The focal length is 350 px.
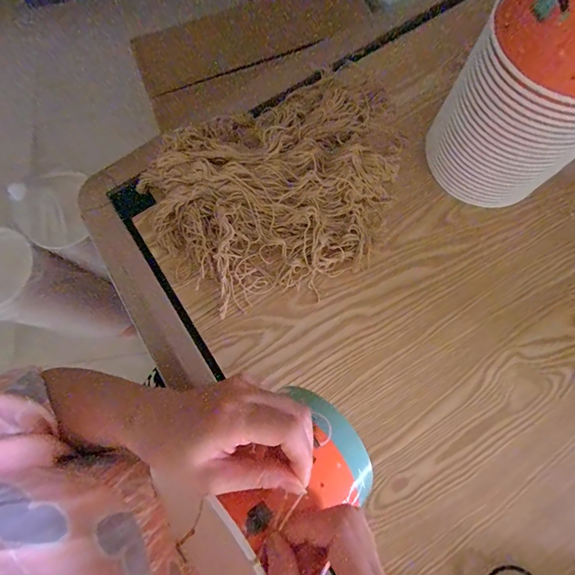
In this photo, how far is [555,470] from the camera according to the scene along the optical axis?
1.327ft

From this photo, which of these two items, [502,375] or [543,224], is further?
[543,224]

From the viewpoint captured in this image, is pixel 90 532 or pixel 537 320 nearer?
pixel 90 532

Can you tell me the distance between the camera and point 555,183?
492mm

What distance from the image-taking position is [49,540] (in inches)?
8.80

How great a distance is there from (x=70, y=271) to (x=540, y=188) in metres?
0.832

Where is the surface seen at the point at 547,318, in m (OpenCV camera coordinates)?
(0.326, 0.039, 0.447)

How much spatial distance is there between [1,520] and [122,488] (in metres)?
0.089

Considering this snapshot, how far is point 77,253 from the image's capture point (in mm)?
707

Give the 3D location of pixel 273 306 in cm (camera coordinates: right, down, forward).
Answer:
(-1.8, 2.5, 45.8)

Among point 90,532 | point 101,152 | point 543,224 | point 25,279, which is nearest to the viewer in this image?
point 90,532

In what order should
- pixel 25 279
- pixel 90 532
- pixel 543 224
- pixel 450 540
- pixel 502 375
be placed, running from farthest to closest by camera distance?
pixel 25 279 > pixel 543 224 > pixel 502 375 > pixel 450 540 > pixel 90 532

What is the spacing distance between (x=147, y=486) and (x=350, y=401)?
0.231 m

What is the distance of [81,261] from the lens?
725 mm

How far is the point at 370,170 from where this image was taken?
1.550 ft

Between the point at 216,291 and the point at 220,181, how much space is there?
0.139m

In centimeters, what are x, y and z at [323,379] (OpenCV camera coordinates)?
(4.4, 11.1, 43.0)

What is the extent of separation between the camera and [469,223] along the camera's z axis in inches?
18.95

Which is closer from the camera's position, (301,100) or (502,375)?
(502,375)

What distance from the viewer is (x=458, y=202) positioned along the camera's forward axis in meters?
0.491

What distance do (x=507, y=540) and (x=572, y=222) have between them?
0.398 meters

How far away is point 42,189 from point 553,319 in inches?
31.33

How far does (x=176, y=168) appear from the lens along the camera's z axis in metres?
0.458
